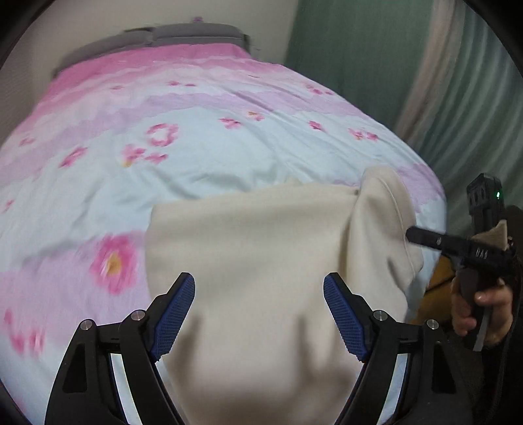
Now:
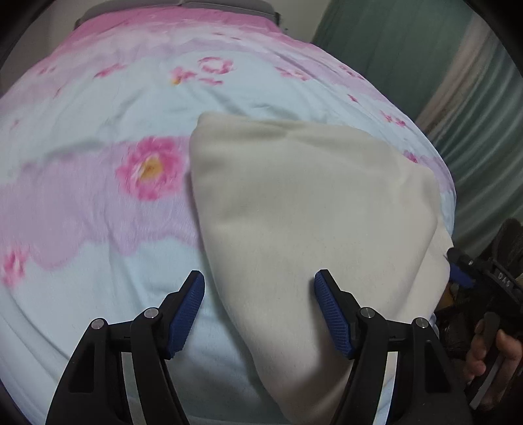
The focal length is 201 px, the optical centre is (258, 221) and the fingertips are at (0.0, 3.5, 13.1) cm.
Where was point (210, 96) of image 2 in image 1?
[155, 177]
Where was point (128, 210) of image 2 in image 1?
[104, 301]
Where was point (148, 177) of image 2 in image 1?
[113, 272]
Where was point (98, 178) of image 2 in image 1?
[79, 274]
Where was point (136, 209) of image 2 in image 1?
[109, 300]
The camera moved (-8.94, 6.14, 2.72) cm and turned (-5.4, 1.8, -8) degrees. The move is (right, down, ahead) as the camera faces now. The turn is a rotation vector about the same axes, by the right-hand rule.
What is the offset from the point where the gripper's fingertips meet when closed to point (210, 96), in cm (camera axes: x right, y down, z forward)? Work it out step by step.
In image 1: (155, 177)
Lens distortion: too large to triangulate
Depth ~ 24.2 cm
Right of the camera ~ -6.9 cm
Down from the camera ~ -17.9 cm
From the fingertips = (right, down, depth) - fingertips = (-6.9, -17.9, 24.2) - (0.0, 3.5, 13.1) = (-6.9, -21.4, 11.1) cm
Is that point where the fingertips would close? no
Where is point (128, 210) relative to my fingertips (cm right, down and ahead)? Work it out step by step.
In image 1: (104, 301)
Lens distortion: too large to triangulate
Depth ~ 14.4 cm
Right of the camera ~ -10.9 cm
Down from the camera ~ -1.0 cm
From the fingertips = (right, down, depth) - fingertips = (-10.9, -1.0, 14.4) - (0.0, 3.5, 13.1) = (-10.9, -4.5, 1.3) cm
Is that point where the fingertips would close? no
